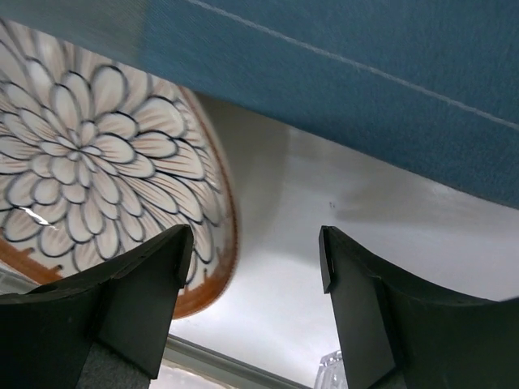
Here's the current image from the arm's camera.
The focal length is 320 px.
[request] Please say distance from gripper finger tip until the plate at <112, 158>. Reply in plain English.
[reply] The Euclidean distance from the gripper fingertips to the plate at <112, 158> is 8cm.
